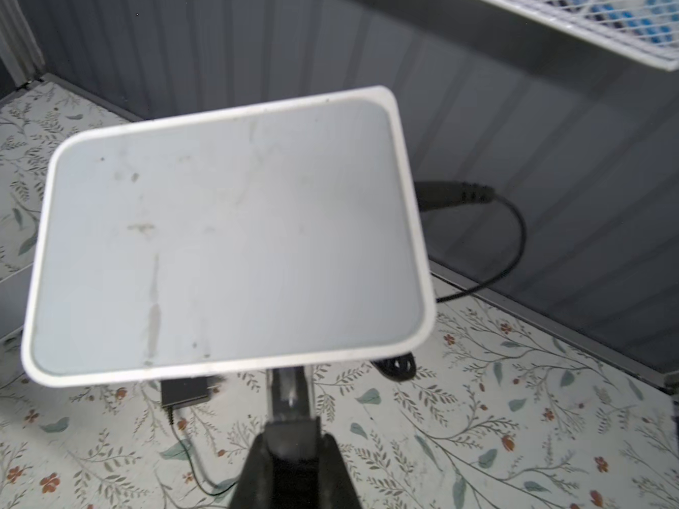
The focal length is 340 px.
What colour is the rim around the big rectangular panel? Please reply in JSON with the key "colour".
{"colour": "white"}
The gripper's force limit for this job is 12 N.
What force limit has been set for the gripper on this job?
The gripper's force limit is 12 N.
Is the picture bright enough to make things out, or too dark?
Bright enough
Camera-to-surface at [43, 59] range? Tell me briefly.
The depth at the surface at [43, 59] is 588 millimeters.
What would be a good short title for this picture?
Smudged panel above floral surface
